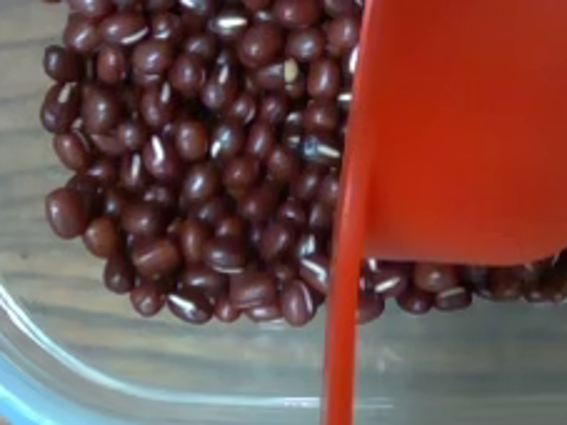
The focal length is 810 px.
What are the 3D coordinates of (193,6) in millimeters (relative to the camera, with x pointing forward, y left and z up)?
(135, 14, 32)

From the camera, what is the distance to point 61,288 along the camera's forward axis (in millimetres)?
193

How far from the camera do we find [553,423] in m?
0.170

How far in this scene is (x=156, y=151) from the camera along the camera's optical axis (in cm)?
13.6

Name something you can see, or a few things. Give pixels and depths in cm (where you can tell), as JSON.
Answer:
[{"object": "beans", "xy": [191, 106], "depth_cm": 13.8}, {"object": "orange-red scoop", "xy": [528, 58]}]

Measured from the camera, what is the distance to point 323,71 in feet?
0.425

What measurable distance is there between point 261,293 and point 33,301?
8.1 centimetres

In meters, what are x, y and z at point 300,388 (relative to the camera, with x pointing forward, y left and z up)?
(0.183, -0.004, -0.040)

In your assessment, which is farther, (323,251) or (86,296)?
(86,296)

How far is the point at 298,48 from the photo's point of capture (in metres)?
0.131

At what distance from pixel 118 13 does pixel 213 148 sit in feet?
0.083

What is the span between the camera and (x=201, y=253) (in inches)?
5.40

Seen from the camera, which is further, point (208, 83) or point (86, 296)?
point (86, 296)

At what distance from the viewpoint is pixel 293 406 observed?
18.4 centimetres

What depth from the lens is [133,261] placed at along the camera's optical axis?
0.452ft

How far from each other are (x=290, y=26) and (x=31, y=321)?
105mm

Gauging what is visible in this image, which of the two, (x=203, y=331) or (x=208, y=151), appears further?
(x=203, y=331)

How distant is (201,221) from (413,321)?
0.059m
